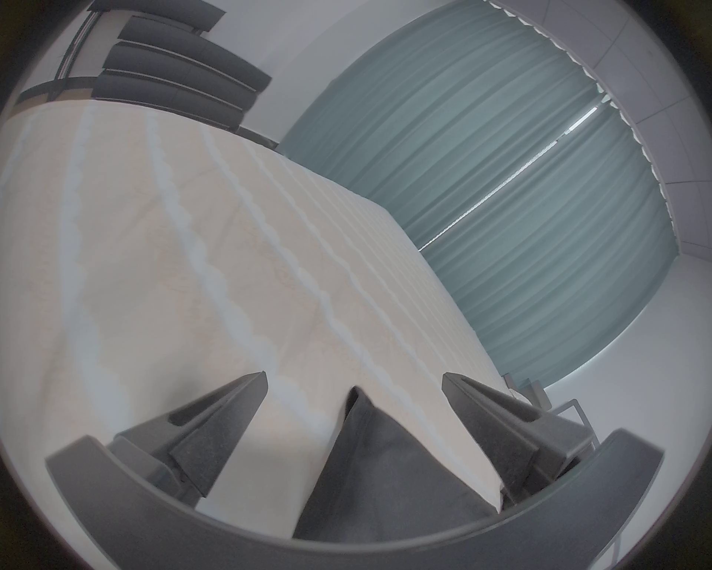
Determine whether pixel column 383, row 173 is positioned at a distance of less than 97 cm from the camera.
No
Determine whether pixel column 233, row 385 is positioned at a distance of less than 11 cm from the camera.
Yes
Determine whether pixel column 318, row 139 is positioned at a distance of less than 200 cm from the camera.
Yes
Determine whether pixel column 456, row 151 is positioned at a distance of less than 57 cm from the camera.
No
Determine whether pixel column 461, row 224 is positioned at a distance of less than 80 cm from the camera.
No
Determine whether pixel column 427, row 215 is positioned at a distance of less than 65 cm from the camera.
No
